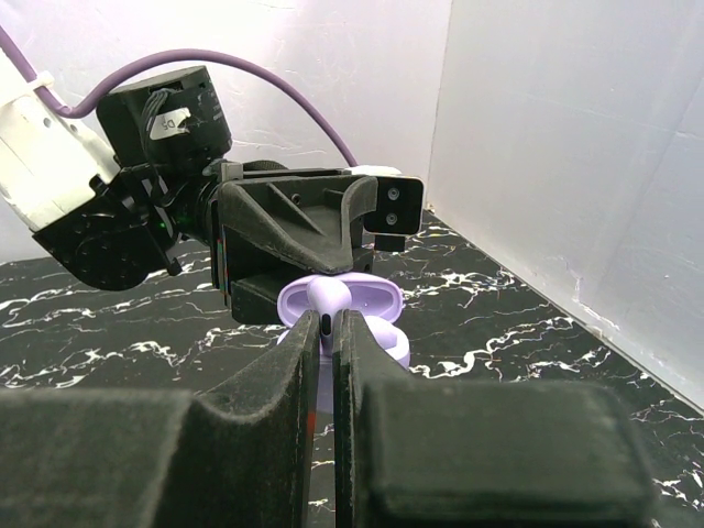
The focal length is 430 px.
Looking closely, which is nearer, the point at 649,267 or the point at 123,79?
the point at 123,79

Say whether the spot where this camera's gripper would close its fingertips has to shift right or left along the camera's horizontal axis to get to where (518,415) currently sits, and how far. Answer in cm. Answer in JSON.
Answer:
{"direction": "right", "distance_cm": 2.1}

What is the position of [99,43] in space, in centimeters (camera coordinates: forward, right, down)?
(54.8, -32.5, -28.8)

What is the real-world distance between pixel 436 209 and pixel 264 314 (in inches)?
26.45

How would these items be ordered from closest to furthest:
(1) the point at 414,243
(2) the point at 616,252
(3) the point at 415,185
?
(3) the point at 415,185 < (2) the point at 616,252 < (1) the point at 414,243

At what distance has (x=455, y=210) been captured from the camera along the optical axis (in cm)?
78.7

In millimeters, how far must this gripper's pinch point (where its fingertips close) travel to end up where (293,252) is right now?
41

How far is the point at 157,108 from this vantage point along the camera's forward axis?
9.94 inches

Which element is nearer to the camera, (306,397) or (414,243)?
(306,397)

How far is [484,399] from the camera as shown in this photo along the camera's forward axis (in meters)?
0.033

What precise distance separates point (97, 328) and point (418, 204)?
0.399 m

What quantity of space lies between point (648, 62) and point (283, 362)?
21.56 inches

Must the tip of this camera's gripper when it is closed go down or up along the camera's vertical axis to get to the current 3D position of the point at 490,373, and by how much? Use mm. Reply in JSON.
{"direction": "down", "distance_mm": 95}

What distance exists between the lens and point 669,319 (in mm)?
474

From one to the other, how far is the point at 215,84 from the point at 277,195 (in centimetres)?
49.6

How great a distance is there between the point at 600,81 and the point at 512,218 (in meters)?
0.219

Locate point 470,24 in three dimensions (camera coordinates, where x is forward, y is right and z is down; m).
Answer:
(0.679, 0.186, -0.385)

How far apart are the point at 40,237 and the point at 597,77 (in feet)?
1.914

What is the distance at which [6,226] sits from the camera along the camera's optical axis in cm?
60.4

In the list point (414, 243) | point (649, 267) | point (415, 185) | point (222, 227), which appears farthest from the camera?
point (414, 243)

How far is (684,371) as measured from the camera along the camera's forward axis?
460 millimetres

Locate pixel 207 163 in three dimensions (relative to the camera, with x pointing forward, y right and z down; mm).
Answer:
(281, -95, -68)

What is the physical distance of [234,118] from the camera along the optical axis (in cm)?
65.5

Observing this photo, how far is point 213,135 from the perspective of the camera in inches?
10.78

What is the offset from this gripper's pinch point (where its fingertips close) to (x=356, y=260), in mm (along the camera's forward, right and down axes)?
(109, 11, -22)

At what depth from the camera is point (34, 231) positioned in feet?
0.886
